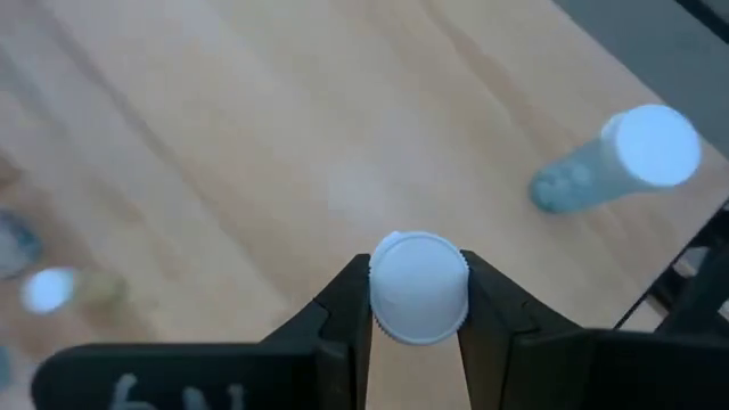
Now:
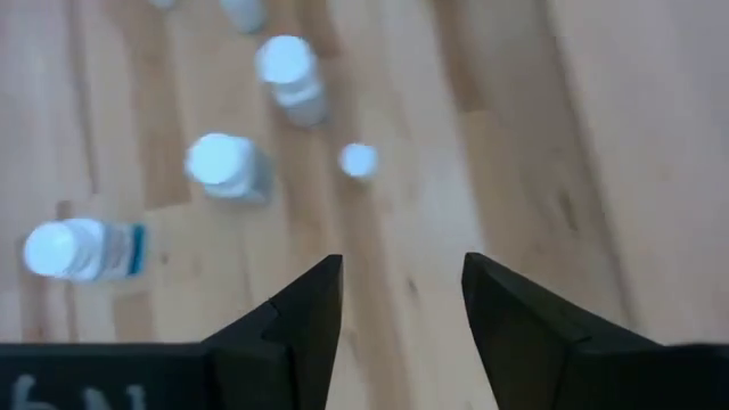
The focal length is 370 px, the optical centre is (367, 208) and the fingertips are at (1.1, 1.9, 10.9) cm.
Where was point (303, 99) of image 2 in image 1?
out of view
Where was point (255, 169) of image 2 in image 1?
out of view
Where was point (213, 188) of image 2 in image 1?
out of view
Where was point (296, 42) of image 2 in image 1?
out of view
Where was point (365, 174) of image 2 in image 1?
[59, 300]
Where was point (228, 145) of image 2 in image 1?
out of view
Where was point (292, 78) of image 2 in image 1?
out of view
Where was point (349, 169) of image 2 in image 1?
[36, 303]
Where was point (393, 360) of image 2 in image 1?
out of view
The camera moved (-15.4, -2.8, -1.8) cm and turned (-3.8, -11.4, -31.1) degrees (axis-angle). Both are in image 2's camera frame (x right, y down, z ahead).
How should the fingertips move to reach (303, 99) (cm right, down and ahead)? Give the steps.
Same point in image 1: out of view, so can't triangulate
Depth by eye ≈ 29.6 cm
Right of the camera = (x - centre x) × depth / focal length = (303 - 367) × 29.6 / 370 = -5.1 cm
Down from the camera = (y - centre y) × depth / focal length = (99 - 208) × 29.6 / 370 = -8.7 cm
Offset = (right, down, depth) - fingertips = (-5.1, -8.7, 29.6) - (1.1, 1.9, 10.9) = (-6.2, -10.6, 18.7) cm
Would closing now pinch that exact spot? no
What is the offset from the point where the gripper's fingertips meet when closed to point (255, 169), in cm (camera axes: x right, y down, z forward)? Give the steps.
Same point in image 1: out of view, so can't triangulate
Depth by eye ≈ 29.5 cm
Right of the camera = (x - centre x) × depth / focal length = (255 - 367) × 29.5 / 370 = -8.9 cm
Down from the camera = (y - centre y) × depth / focal length = (169 - 208) × 29.5 / 370 = -3.1 cm
Offset = (right, down, depth) - fingertips = (-8.9, -3.1, 29.5) - (1.1, 1.9, 10.9) = (-10.0, -5.0, 18.6) cm
Would closing now pinch that exact spot? no
